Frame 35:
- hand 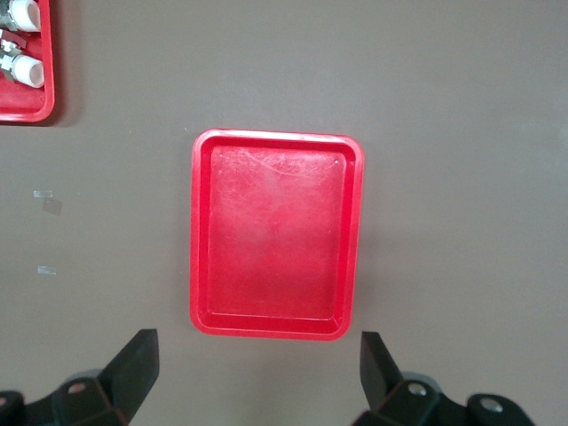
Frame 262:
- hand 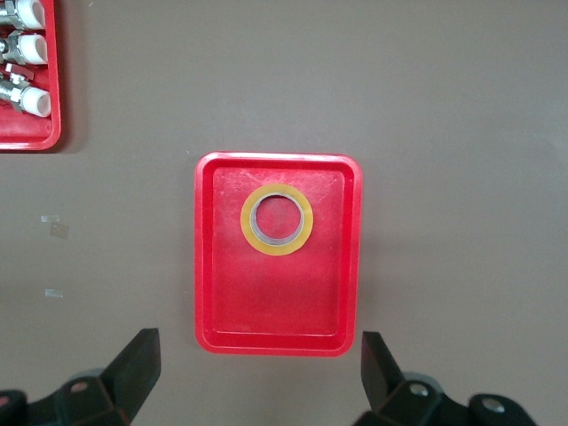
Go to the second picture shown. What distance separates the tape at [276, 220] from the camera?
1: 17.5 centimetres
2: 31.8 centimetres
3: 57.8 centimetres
3
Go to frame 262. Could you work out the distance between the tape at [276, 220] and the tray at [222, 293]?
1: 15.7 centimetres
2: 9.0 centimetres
1
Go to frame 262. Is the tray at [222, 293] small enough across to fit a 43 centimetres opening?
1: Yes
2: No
1
